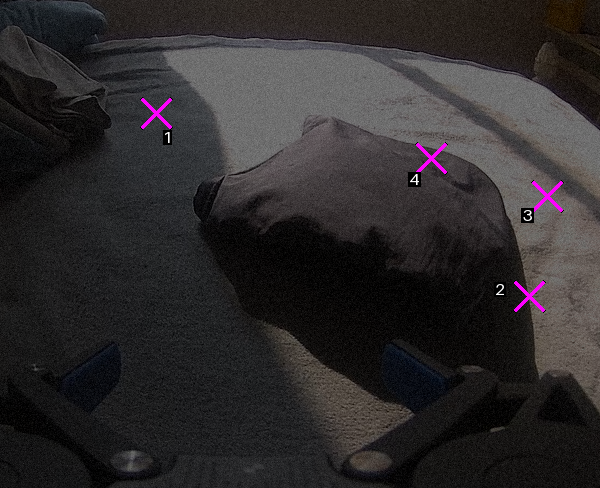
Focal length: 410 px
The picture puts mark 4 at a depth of 44 centimetres.
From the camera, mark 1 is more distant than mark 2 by 21 centimetres.
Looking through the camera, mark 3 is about 50 centimetres away.
